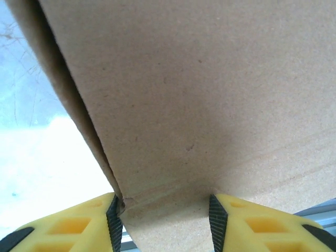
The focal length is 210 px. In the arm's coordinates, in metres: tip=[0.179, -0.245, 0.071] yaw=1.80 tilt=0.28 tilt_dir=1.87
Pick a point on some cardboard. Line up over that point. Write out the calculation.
Cardboard: at (199, 95)
Spot straight below the gripper: (166, 204)
Offset right in the picture: about 0.012 m
Offset up in the picture: about 0.051 m
Picture right, in the arm's axes = (cos(yaw), sin(yaw)) = (cos(1.80), sin(1.80)) = (-0.227, 0.974)
Picture up, in the arm's axes = (-sin(yaw), cos(yaw)) = (-0.974, -0.227)
Move = offset right * picture right + offset up * picture up = 0.012 * (-0.227, 0.974) + 0.051 * (-0.974, -0.227) = (-0.052, 0.000) m
Target = tip + move = (0.179, -0.245) + (-0.052, 0.000) = (0.127, -0.245) m
Length of the move = sqrt((-0.052)^2 + 0.000^2) = 0.052 m
Already lined up (within 0.02 m)? 0.052 >= 0.02, so no
